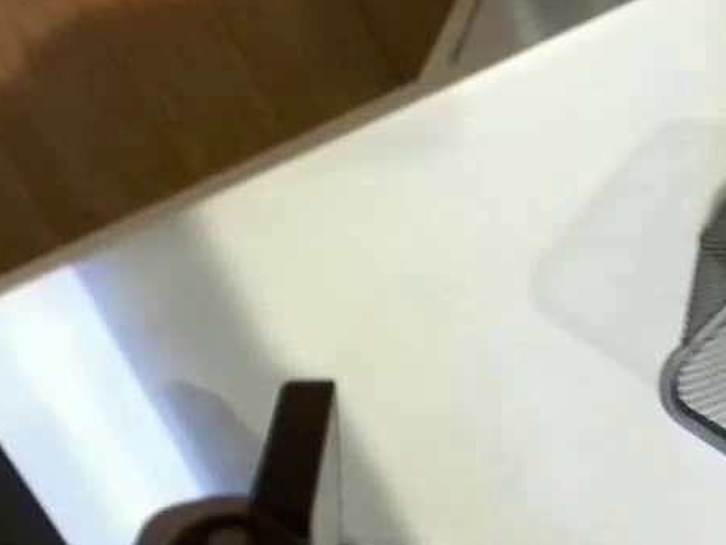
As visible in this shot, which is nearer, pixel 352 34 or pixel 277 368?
pixel 277 368

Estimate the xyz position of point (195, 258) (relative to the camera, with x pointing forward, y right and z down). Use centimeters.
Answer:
(49.7, -7.0, -0.6)

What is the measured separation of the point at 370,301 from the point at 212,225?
0.072 m

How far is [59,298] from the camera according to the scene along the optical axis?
1.704ft

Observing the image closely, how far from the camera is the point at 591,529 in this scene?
52.1cm

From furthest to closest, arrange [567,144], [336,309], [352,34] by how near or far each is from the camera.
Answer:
[352,34]
[336,309]
[567,144]

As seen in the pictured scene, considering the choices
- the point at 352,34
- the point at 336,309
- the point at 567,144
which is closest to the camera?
the point at 567,144

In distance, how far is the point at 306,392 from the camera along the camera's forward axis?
0.153 metres

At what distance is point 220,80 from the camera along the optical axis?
1.410 meters

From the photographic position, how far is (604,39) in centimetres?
41.7

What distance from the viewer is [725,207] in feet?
1.428

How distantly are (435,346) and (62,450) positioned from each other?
19.2cm

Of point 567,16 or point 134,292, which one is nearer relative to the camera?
point 567,16

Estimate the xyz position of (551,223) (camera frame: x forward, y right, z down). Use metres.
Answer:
(0.455, 0.074, -0.019)

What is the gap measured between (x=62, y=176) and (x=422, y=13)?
520 mm

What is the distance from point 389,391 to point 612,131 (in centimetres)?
15.2

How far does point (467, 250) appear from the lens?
46.8 centimetres

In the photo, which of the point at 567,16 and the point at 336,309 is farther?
the point at 336,309

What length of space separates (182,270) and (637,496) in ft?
0.726

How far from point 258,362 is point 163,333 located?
1.72 inches

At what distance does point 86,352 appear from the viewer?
1.740ft

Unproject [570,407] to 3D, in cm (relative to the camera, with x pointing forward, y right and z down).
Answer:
(49.2, 8.9, 5.7)

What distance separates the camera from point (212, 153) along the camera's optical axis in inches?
57.40
